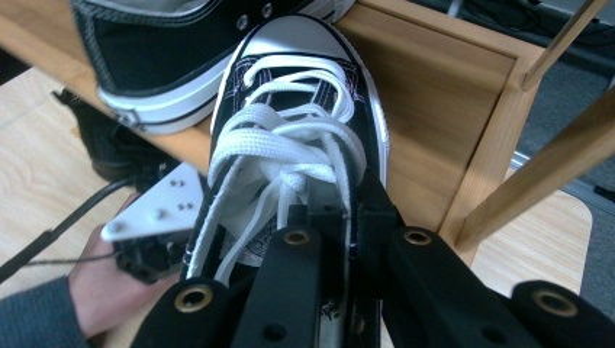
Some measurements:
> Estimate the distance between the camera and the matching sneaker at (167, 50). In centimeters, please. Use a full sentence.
The matching sneaker at (167, 50) sits 16.3cm from the camera.
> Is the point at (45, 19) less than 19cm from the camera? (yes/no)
No.
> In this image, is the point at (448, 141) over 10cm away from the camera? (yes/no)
Yes.
